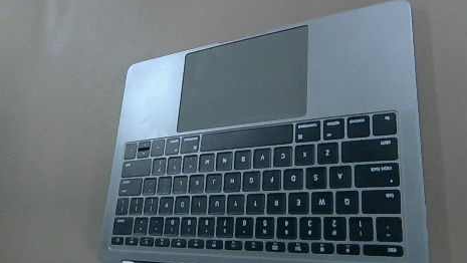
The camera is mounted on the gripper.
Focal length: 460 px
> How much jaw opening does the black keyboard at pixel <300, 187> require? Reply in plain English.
Probably around 0.102 meters.
